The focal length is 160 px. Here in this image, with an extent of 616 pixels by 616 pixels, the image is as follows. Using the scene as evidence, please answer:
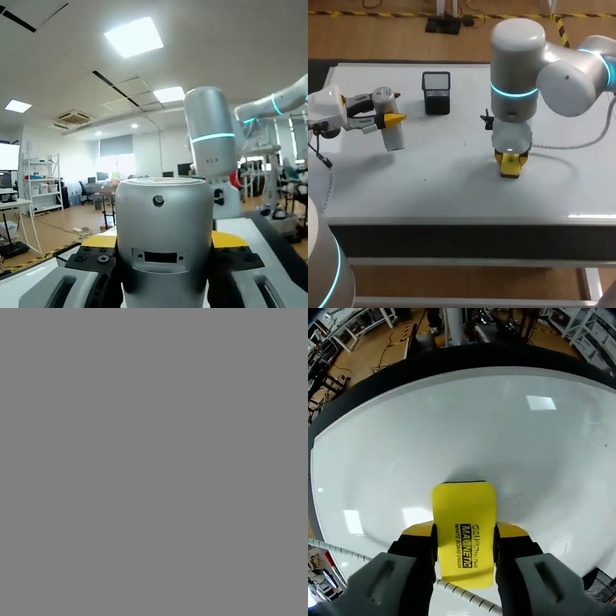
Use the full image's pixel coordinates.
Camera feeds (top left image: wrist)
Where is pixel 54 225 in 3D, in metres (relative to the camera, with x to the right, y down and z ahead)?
(-2.163, 1.464, 2.761)

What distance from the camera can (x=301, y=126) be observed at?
3.218 m

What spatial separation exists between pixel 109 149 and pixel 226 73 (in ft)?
14.271

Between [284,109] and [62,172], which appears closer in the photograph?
[284,109]

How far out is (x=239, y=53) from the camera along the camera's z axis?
1864mm

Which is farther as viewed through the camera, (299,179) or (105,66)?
(105,66)

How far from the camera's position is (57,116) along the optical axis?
12.205 ft

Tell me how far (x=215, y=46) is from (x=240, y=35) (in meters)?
0.420

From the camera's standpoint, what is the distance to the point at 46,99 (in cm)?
279.1

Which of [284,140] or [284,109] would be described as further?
[284,140]

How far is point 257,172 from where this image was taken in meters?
4.051

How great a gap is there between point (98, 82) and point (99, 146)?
10.849 ft

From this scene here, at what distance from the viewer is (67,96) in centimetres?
286.6

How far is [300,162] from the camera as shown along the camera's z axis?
3.313 meters

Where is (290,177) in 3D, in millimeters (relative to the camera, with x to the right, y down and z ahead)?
(1983, 327, 1727)

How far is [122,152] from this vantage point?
5.371 m

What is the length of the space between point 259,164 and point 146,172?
3606 millimetres
